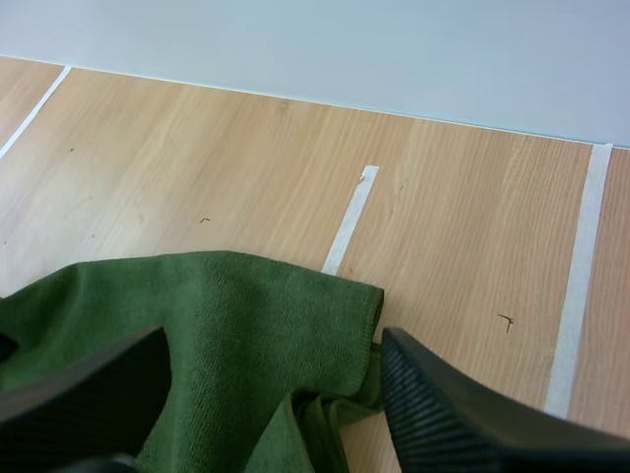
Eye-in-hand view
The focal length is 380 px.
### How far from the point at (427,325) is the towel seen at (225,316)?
It comes to 14.6 centimeters.

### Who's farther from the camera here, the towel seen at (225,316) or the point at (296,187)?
The point at (296,187) is further away.

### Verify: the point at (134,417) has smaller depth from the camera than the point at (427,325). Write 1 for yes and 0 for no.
1

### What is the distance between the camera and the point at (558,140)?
The camera is 29.3 centimeters from the point at (558,140).

